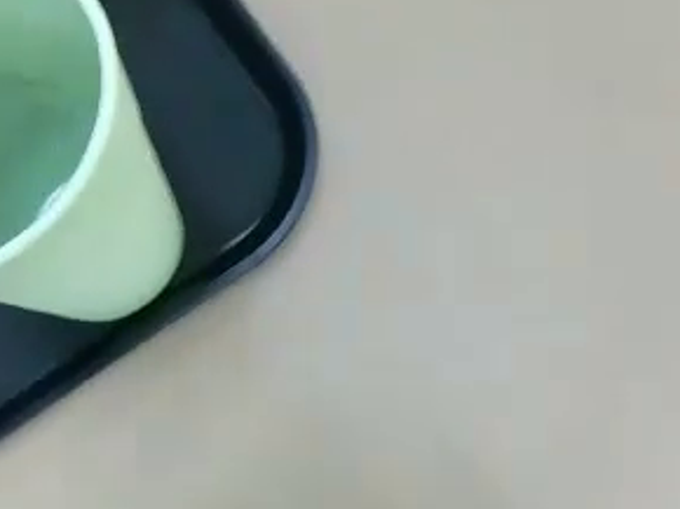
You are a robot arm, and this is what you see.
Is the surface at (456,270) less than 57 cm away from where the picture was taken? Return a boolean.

True

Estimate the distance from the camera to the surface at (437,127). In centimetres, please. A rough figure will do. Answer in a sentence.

Along the camera's viewing axis, the surface at (437,127) is 36 cm out.

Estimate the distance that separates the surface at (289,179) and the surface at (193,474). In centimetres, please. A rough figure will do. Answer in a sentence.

The distance separating the surface at (289,179) and the surface at (193,474) is roughly 12 cm.

